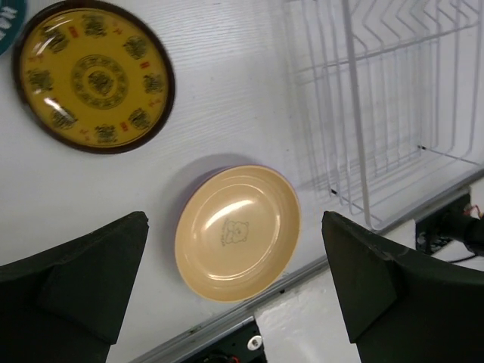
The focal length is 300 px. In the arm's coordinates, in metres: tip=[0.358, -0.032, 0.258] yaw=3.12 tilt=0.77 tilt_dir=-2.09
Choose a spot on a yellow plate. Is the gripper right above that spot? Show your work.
Yellow plate: pixel (237, 231)
Spot straight below the gripper: (155, 158)
Error right in the image ~ 0.107 m
Error up in the image ~ -0.113 m
Image right, in the arm's axes = (cos(yaw), sin(yaw)) = (cos(3.12), sin(3.12)) = (-1.000, 0.022)
Image up, in the arm's axes = (-sin(yaw), cos(yaw)) = (-0.022, -1.000)
Move = error right * image right + error up * image up = 0.107 * (-1.000, 0.022) + (-0.113) * (-0.022, -1.000) = (-0.105, 0.115) m
Goal = tip + move = (0.358, -0.032) + (-0.105, 0.115) = (0.253, 0.083) m
Length of the move = sqrt((-0.105)**2 + 0.115**2) = 0.156 m
Lined up (within 0.02 m)? 0.156 >= 0.02, so no
